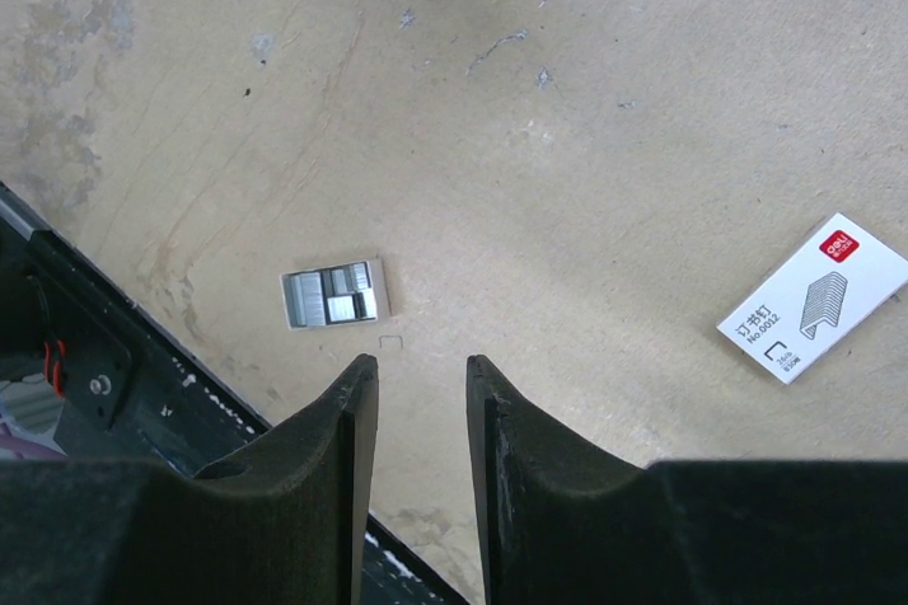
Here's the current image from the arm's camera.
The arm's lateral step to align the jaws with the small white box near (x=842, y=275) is 0.141 m to the right.
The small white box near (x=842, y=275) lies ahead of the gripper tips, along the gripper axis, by 0.042 m.
